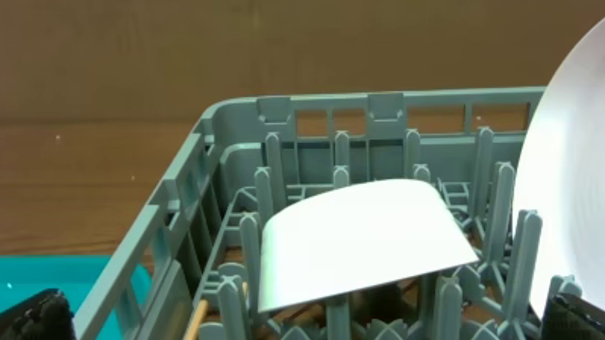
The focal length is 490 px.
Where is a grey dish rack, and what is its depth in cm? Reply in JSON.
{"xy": [246, 129], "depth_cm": 43.4}
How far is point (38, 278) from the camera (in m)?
0.385
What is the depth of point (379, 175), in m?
0.447
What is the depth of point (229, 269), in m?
0.357
